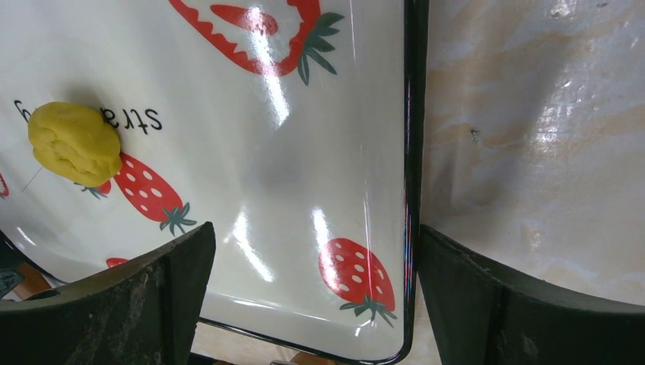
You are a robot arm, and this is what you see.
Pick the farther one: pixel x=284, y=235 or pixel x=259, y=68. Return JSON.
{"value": "pixel x=284, y=235"}
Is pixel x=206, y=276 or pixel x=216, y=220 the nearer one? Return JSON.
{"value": "pixel x=206, y=276"}
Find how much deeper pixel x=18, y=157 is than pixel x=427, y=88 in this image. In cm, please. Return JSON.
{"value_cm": 11.2}
